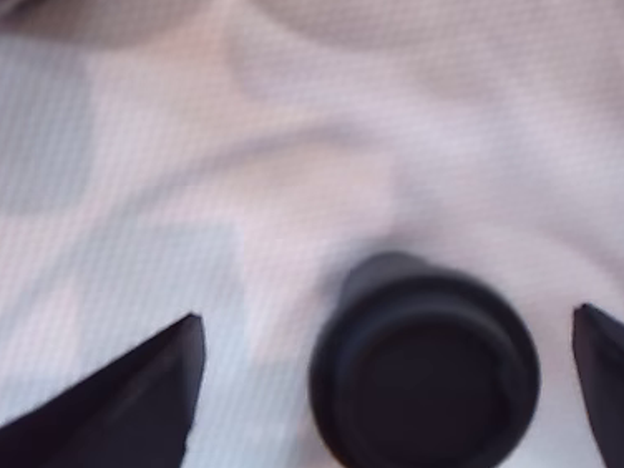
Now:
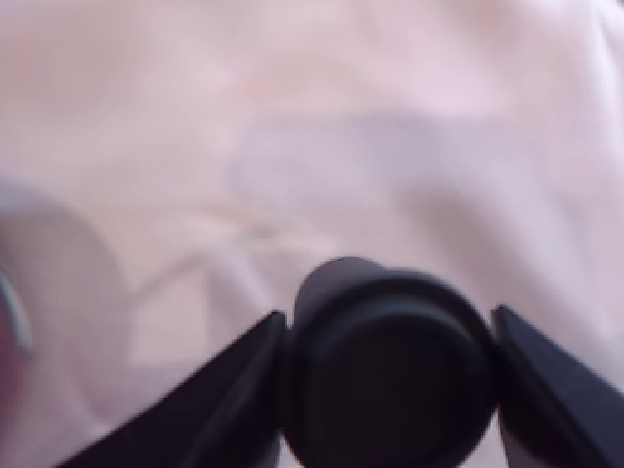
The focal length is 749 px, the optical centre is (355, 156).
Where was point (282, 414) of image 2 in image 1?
on the gripper
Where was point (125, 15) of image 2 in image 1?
out of view
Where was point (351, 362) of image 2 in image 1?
moved
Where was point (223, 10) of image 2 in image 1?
out of view
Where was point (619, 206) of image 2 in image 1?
out of view
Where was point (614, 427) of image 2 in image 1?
on the gripper
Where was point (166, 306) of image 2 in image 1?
out of view
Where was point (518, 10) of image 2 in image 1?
out of view
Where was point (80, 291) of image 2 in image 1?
out of view
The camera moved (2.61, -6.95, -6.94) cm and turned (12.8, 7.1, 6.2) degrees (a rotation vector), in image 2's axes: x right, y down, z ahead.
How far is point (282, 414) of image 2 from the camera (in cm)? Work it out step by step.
Same point in image 1: it moves with the camera, so can't triangulate
Depth ≈ 11.2 cm
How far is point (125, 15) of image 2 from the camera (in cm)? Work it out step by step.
Same point in image 1: out of view, so can't triangulate
Depth ≈ 24.5 cm
